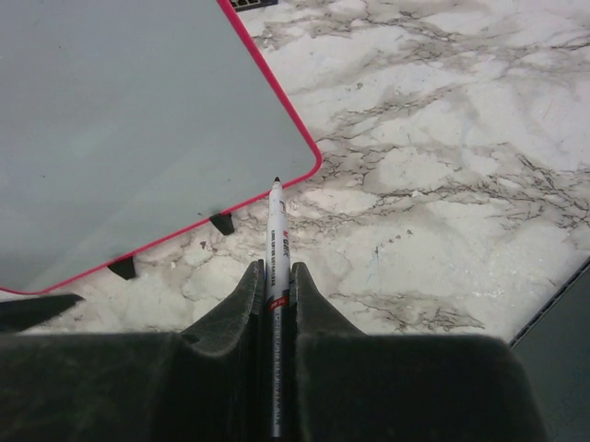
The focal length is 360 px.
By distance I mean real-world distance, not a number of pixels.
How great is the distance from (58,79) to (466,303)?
0.354 metres

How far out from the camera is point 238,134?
300 mm

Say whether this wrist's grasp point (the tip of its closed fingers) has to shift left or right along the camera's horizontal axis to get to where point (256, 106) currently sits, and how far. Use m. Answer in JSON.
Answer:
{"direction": "left", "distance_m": 0.026}

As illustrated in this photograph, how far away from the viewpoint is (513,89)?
332 mm

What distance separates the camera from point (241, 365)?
0.065 metres

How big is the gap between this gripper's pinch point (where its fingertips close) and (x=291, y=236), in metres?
0.228

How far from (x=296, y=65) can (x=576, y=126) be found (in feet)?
0.928

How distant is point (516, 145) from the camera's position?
1.056 ft

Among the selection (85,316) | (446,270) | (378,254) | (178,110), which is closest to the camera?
(178,110)

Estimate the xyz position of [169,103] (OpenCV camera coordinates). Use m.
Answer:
(-0.094, -0.088, 0.264)

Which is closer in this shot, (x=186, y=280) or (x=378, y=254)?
(x=378, y=254)

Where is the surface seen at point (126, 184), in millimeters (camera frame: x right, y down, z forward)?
(-155, -36, 327)

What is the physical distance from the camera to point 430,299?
0.322m

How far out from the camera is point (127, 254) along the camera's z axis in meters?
0.422

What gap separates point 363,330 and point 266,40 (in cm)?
35.2

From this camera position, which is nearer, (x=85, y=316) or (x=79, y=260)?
(x=79, y=260)

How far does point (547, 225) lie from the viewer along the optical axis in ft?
0.992

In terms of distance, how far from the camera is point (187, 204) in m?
0.365

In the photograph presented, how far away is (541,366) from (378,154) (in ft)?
0.738

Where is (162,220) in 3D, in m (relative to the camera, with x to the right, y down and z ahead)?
(-0.142, -0.003, 0.380)

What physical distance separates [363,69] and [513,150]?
17.2 cm

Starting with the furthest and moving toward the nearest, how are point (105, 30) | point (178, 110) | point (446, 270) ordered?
point (446, 270) > point (178, 110) > point (105, 30)

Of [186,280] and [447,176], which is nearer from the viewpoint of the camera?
[447,176]

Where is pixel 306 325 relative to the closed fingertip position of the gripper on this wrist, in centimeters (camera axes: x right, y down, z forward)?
(0.8, 0.4, -6.6)

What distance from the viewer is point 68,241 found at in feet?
1.268

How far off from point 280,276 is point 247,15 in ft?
1.421

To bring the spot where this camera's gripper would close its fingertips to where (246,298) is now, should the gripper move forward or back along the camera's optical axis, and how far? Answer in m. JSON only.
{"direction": "back", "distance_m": 0.047}
